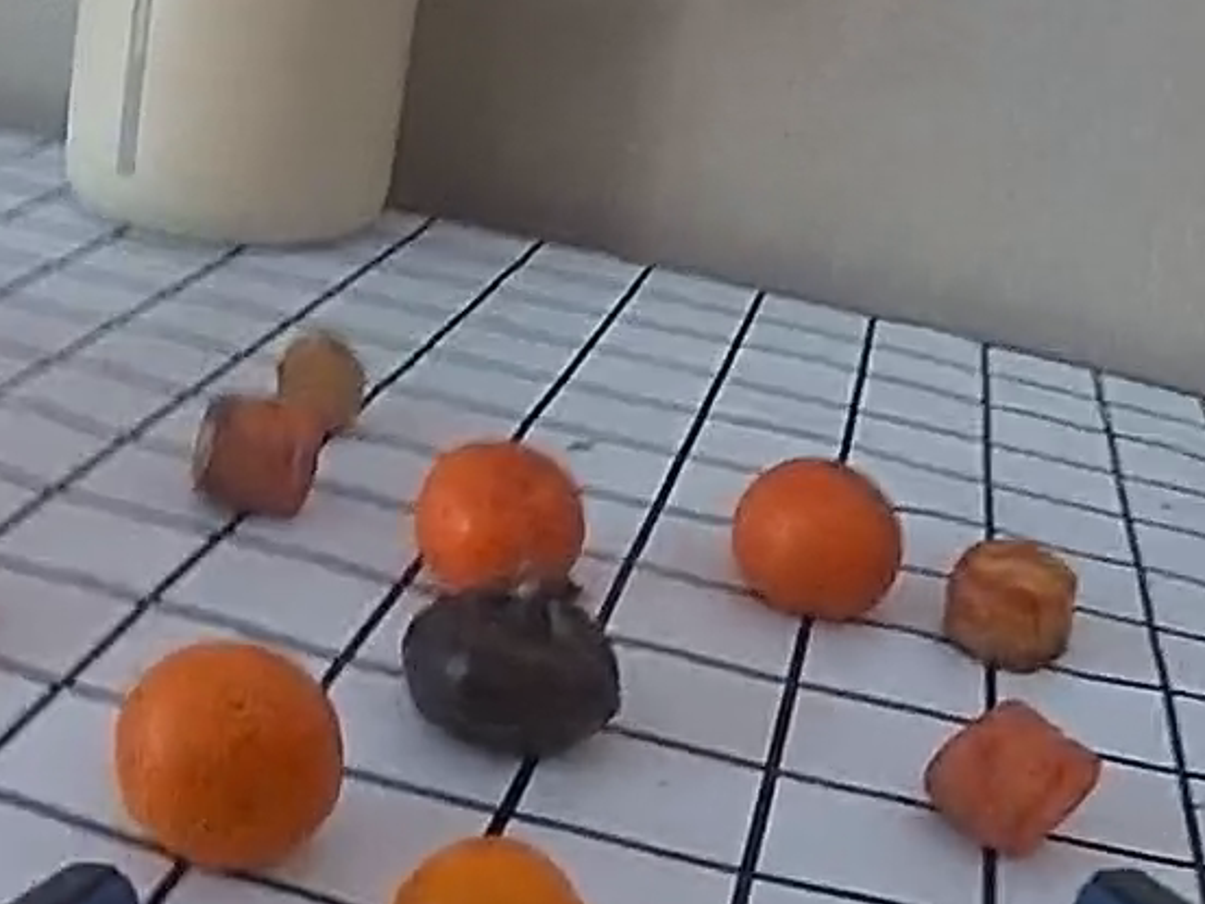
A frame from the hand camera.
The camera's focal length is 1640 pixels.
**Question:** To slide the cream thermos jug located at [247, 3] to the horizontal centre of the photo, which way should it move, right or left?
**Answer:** Right

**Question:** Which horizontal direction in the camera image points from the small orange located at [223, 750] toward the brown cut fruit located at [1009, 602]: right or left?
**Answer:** Right

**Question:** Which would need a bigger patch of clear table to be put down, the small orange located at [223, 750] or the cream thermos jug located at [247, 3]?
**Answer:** The cream thermos jug

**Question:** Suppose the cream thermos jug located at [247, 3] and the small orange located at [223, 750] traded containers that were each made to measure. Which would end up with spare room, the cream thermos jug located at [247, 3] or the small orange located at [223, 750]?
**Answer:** The small orange

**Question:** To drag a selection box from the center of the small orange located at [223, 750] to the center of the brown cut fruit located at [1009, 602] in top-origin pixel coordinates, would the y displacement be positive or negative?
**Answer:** Negative

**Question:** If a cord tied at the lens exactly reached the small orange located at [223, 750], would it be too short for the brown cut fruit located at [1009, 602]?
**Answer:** Yes

